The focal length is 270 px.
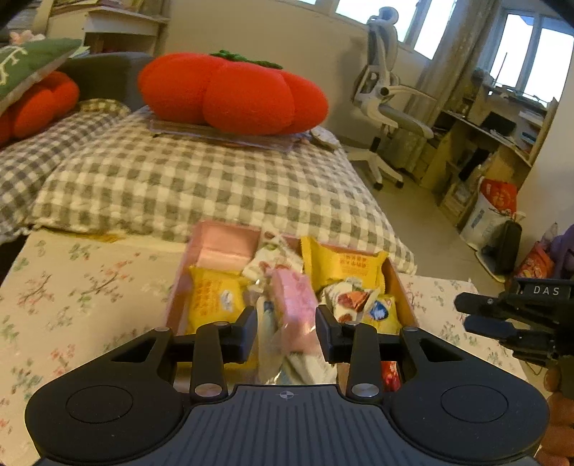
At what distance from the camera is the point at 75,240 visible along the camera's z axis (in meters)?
0.25

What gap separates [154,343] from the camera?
83 millimetres

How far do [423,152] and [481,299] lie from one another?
219.4 centimetres

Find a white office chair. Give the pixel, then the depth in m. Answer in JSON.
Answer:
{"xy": [384, 104], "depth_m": 1.325}

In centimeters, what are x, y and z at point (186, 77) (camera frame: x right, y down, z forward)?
(-14.7, -25.0, 31.5)

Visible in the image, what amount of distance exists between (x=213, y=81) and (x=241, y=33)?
5.592 ft

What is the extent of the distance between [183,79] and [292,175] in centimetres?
22.3

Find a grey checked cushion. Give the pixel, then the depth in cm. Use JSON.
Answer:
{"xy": [200, 187], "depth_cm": 30.9}

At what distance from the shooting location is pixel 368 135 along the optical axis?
6.635 ft

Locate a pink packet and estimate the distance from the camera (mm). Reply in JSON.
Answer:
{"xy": [296, 309], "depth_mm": 205}

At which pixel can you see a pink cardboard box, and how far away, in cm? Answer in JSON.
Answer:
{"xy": [214, 247], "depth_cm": 31.9}

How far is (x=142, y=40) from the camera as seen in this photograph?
1.21 meters

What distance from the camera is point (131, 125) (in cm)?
38.6

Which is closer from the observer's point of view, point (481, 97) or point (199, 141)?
point (199, 141)

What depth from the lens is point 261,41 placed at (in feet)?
4.86

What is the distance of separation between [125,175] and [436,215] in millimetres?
1829

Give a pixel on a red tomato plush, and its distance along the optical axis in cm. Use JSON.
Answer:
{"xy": [233, 93], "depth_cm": 32.6}

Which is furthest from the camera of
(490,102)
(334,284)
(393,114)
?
(490,102)

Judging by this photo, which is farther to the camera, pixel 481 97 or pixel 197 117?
pixel 481 97

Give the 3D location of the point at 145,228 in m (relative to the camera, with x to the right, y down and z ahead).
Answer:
(-0.175, -0.025, 0.298)

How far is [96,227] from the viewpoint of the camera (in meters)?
0.27

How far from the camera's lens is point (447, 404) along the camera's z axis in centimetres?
4.8
